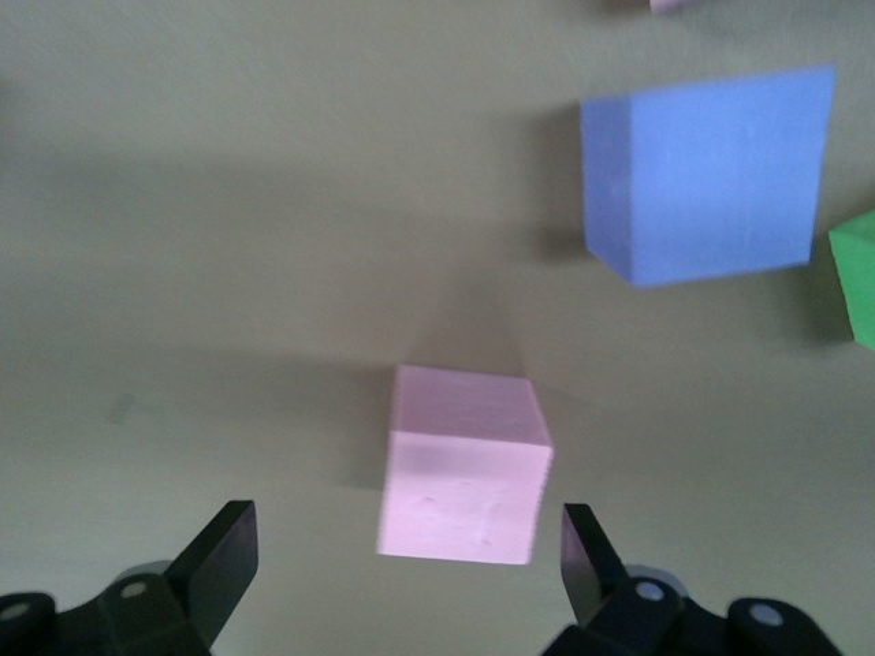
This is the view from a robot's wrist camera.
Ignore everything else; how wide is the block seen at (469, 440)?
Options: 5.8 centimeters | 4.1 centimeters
5.8 centimeters
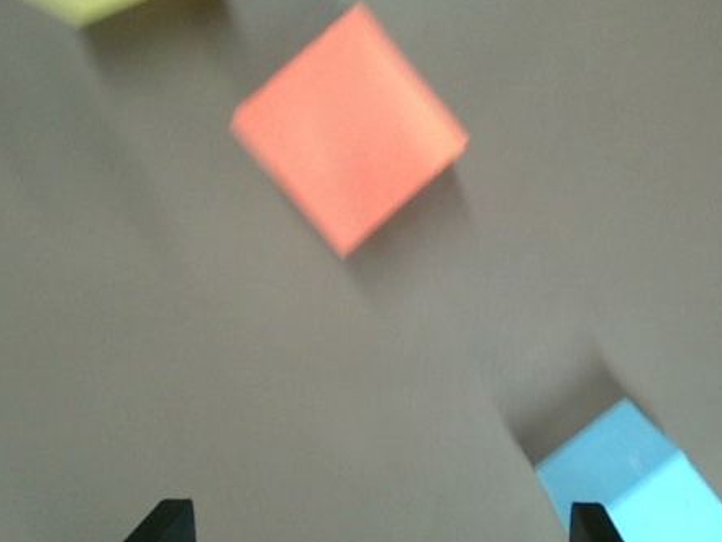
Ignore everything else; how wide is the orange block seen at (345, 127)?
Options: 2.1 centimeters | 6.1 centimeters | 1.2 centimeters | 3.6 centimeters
6.1 centimeters
